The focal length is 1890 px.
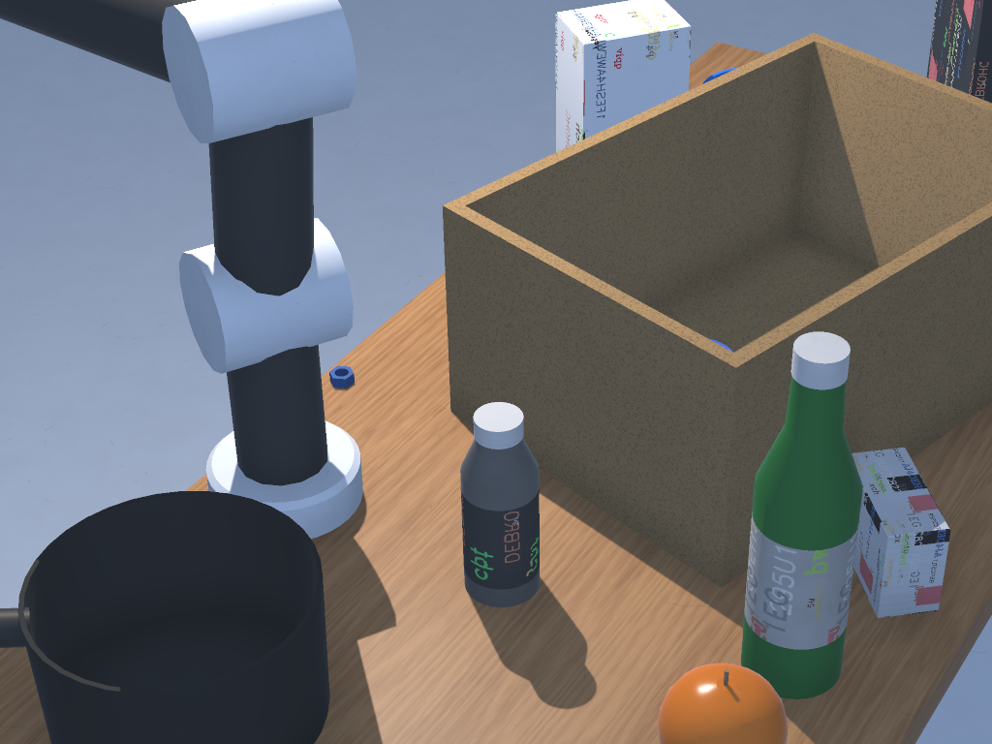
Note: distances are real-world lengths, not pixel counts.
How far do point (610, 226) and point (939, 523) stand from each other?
0.357 metres

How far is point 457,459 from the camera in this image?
130.9 cm

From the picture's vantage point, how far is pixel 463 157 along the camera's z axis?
3077 mm

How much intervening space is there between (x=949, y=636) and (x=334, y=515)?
398 millimetres

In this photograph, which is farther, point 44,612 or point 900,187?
point 900,187

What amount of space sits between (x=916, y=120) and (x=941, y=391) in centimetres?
23.2

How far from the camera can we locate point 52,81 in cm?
333.1

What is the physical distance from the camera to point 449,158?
307.6cm

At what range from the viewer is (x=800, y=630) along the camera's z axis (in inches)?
42.65

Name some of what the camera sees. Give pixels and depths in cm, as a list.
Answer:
- bottle (500, 510): 114.0 cm
- pot (177, 625): 117.1 cm

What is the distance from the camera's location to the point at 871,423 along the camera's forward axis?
1.240 m

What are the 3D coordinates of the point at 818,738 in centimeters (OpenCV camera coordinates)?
(18.5, 21.1, 108.9)

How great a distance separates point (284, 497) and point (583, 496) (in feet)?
0.662

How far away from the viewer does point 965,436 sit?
132.0 centimetres

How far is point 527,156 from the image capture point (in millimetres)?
3076

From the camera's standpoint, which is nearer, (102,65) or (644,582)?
(644,582)

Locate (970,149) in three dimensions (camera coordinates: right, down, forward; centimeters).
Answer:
(34.6, -16.2, 138.0)

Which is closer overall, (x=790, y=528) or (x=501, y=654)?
(x=790, y=528)
